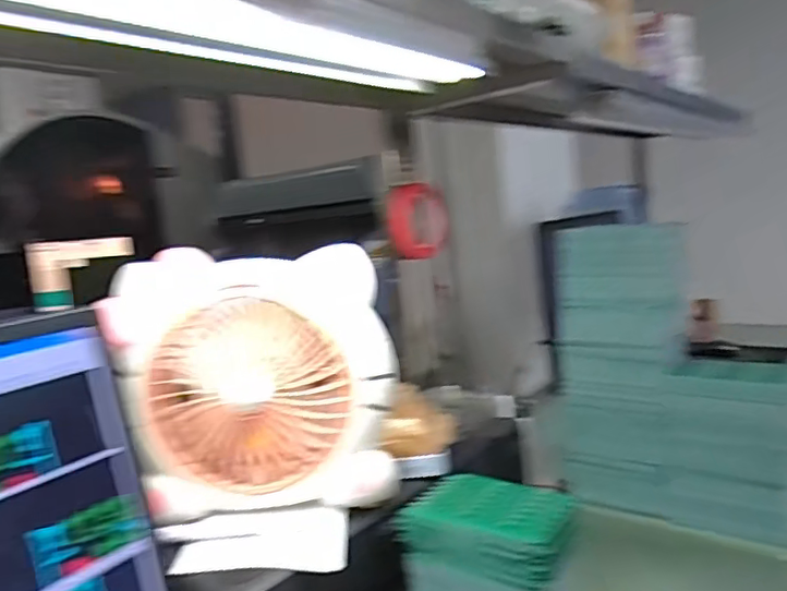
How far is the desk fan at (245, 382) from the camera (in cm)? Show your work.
Edges: (113, 367), (398, 367)
Real size: about 27.5 cm
Size in the image = 398 - 113 = 285 px
Focal length: about 620 px
Depth = focal length * real size / size in the image = 620 * 27.5 / 285 = 59.8 cm
